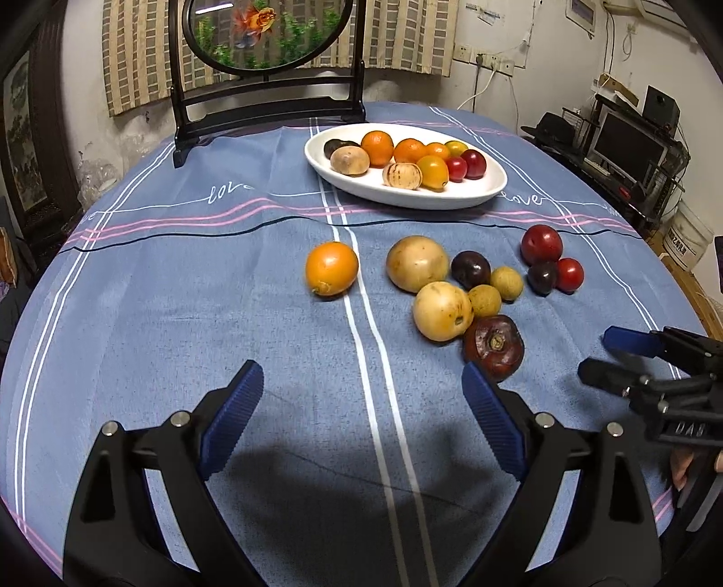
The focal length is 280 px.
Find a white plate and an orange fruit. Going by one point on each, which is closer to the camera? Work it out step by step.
White plate: at (495, 174), depth ≈ 31.3 cm
Orange fruit: at (332, 263), depth ≈ 17.9 cm
Depths: 17.9 < 31.3
Answer: orange fruit
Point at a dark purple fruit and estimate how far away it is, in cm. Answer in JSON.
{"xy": [543, 274], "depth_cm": 19.6}
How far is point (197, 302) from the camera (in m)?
0.18
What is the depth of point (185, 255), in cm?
21.1
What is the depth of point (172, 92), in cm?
30.8
